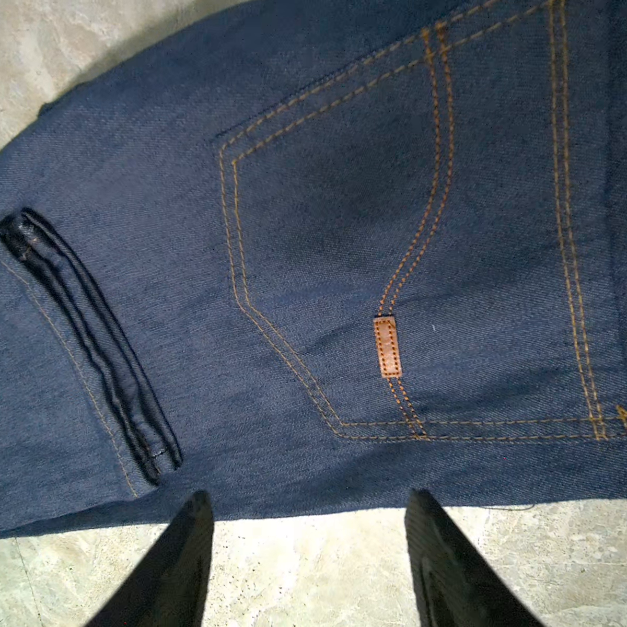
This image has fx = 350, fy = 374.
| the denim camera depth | 12.6 cm. |
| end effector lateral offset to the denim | 7.6 cm right. |
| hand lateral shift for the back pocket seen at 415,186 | 4.3 cm right. |
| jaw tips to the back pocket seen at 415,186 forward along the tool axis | 8.1 cm. |
